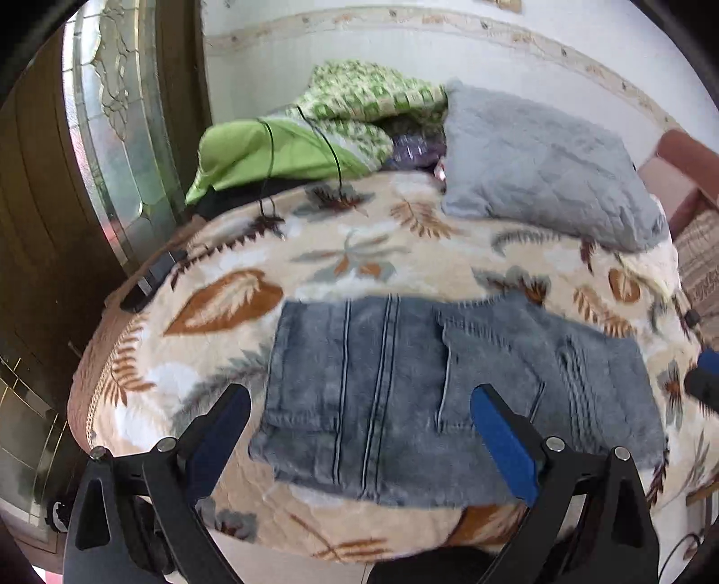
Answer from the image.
Give a pixel on the grey-blue jeans, and its distance along the optical axis in inches. [450, 395], 8.1 inches
What's the depth to pixel [310, 268] in inches? Tell me briefly. I'd say 15.3 inches.
